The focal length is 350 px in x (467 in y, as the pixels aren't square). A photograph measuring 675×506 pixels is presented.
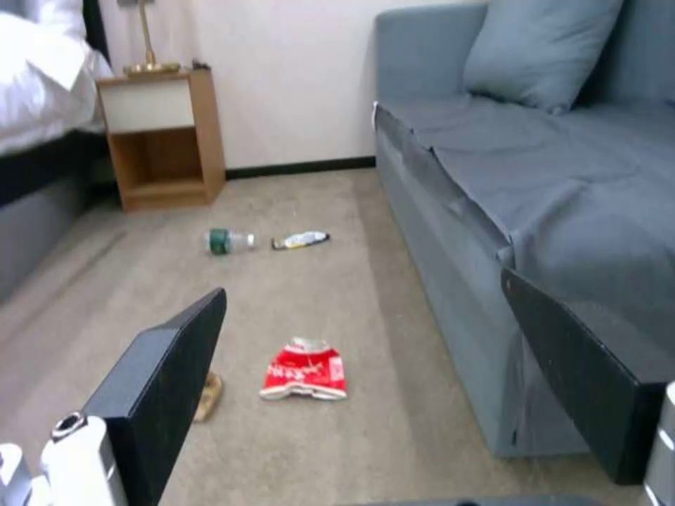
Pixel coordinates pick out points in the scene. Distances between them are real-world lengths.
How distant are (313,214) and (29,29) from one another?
3.462 ft

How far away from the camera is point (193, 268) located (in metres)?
1.117

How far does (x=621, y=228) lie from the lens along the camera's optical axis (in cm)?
39.7

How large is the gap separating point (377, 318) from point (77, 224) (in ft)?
4.548

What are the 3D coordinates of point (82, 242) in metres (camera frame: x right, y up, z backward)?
(-0.984, 0.021, -1.333)

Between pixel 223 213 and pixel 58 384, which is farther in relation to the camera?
pixel 223 213

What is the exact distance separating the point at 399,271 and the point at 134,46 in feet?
5.008

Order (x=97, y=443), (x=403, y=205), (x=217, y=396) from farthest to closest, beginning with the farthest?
(x=403, y=205) > (x=217, y=396) > (x=97, y=443)

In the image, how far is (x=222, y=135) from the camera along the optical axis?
1.802 m

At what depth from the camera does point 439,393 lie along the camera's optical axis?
656mm

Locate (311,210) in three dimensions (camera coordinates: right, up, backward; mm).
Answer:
(-110, 120, -1441)

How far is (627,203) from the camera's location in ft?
1.445

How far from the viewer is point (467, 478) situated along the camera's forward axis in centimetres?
52.6

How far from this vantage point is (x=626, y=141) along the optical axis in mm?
678

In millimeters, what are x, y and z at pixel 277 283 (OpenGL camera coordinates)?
(-174, -74, -1007)

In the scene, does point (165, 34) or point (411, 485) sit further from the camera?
point (165, 34)

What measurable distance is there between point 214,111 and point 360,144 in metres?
0.743

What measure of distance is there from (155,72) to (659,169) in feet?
5.228

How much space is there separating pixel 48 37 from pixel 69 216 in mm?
531

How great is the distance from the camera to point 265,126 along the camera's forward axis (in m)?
1.800

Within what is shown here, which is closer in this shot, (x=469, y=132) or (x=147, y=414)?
(x=147, y=414)

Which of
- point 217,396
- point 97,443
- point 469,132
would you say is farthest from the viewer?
point 469,132

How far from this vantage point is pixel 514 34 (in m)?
1.176
